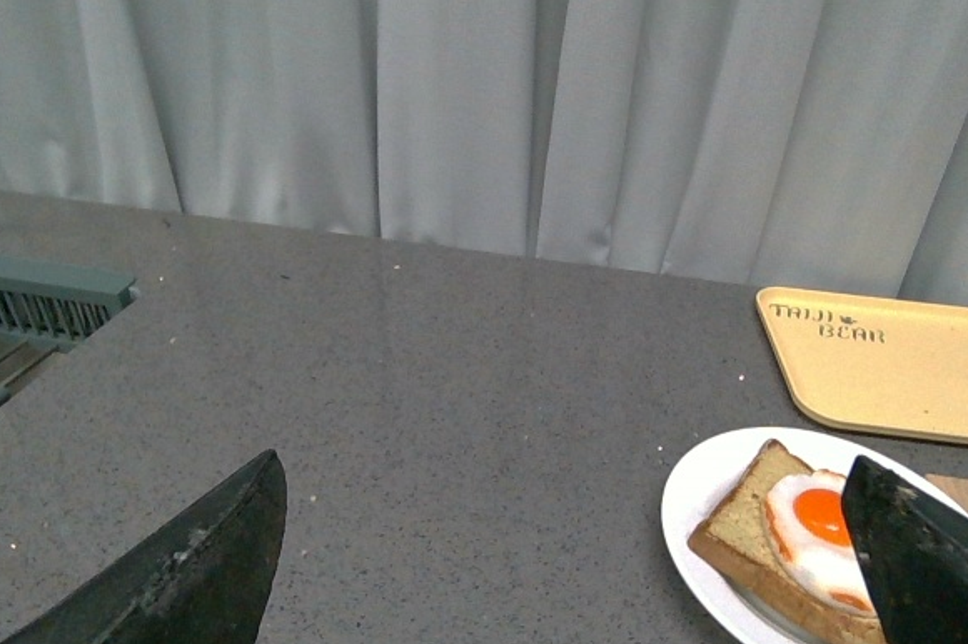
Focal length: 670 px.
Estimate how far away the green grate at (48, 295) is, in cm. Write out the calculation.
True size ≈ 8.6 cm
Opposite edges: (42, 347), (53, 264)
Apparent size = √((53 - 42)² + (347 - 264)²) = 84 px
Depth = focal length × true size / apparent size = 670 × 8.6 / 84 = 68.6 cm
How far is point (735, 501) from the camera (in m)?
0.410
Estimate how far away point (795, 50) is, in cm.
58.8
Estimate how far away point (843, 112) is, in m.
0.616
